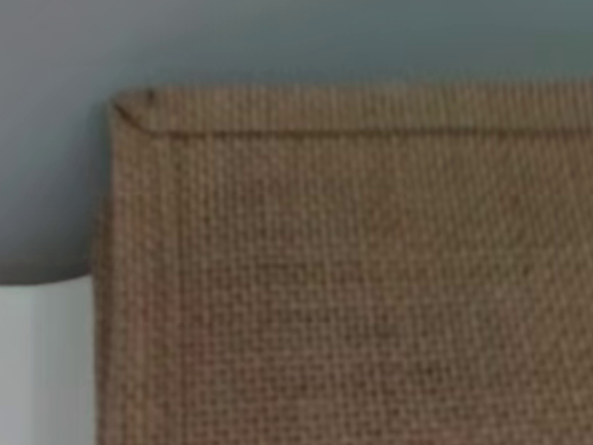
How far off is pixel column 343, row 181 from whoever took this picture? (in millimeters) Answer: about 277 mm
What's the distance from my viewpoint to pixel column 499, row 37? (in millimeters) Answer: about 310 mm
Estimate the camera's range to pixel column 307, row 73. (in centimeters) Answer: about 30.1 cm
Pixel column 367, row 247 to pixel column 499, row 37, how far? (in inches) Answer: about 3.0 in
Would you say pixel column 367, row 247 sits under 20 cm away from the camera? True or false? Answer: false
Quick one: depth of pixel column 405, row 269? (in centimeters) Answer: about 26.8 cm
